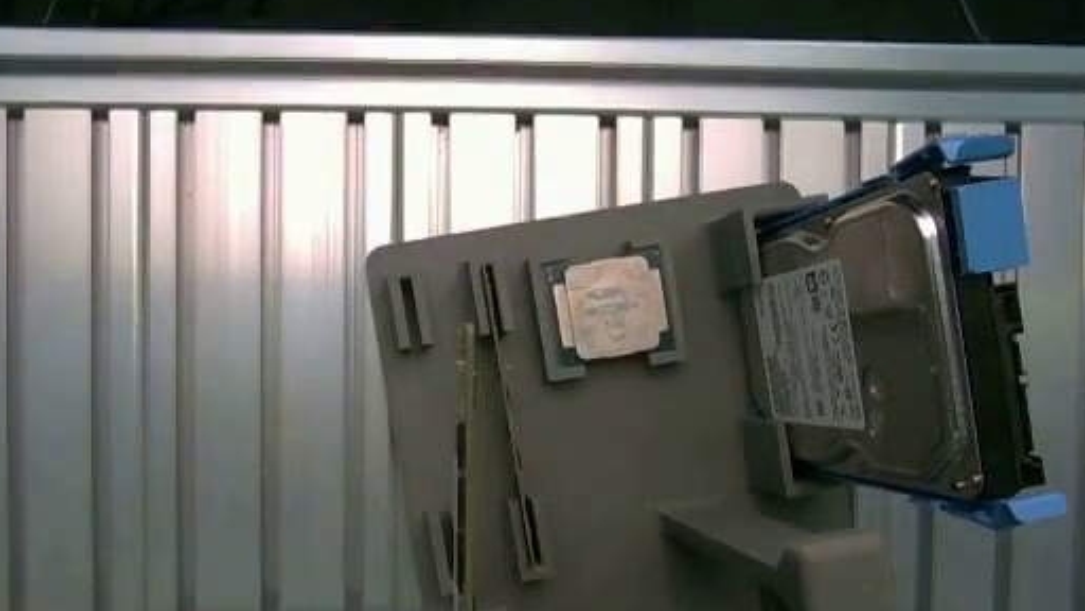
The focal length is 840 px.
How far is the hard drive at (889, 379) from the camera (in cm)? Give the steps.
Actual size ~ 10.3 cm
Opposite edges: (863, 191), (905, 489)
Apparent size = sqrt((905 - 863)**2 + (489 - 191)**2) = 301 px
Depth = focal length * actual size / apparent size = 840 * 10.3 / 301 = 28.7 cm
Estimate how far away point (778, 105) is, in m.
0.400
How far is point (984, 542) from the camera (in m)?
0.406
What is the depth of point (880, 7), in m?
1.250
